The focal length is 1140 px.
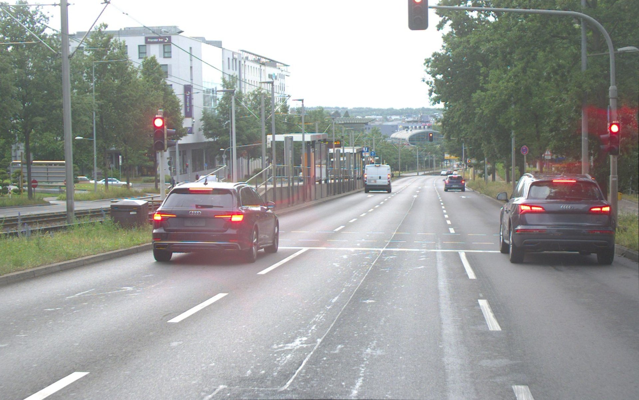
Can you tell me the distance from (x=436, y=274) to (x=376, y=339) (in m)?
7.65

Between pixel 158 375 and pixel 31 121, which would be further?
pixel 31 121

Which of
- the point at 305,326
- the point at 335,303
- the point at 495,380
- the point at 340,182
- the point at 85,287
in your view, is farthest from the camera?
the point at 340,182

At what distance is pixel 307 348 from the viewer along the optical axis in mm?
10174

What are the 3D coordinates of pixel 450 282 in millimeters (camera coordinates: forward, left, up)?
(16961, -1977, -1282)

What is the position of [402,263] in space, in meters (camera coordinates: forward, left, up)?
(20.68, -1.54, -1.21)

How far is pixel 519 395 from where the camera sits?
817 cm

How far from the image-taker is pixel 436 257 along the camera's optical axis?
22415mm

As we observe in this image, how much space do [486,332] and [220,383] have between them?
386cm

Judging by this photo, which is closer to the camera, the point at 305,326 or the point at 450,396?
the point at 450,396

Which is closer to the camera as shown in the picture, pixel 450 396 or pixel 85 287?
pixel 450 396

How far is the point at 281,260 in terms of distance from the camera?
20936 mm

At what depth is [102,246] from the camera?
21.2 metres

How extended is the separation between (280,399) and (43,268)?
10.0 metres

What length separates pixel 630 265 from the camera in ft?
67.3

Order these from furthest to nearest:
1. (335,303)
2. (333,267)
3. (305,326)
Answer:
(333,267)
(335,303)
(305,326)

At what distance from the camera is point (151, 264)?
19540mm

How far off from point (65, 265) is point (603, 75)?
2023 cm

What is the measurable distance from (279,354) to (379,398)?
205cm

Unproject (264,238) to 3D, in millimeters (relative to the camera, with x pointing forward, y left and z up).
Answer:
(19449, 906, -727)

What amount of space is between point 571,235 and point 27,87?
50131 mm

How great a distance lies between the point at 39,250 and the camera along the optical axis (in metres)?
20.7

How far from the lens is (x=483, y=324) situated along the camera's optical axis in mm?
12044
